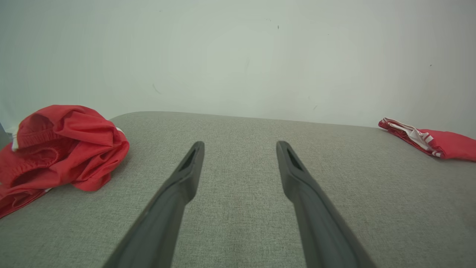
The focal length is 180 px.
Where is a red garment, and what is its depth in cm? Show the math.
Position in the image: (57, 158)
Endpoints: (43, 108), (65, 184)
Span in pixels = sqrt((65 - 43)**2 + (184 - 108)**2) = 79 px
Physical span ~ 9.3 cm
Distance = focal length * physical span / span in pixels = 180 * 9.3 / 79 = 21.2 cm
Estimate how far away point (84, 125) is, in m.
0.228
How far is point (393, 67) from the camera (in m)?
0.582
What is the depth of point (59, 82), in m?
0.596
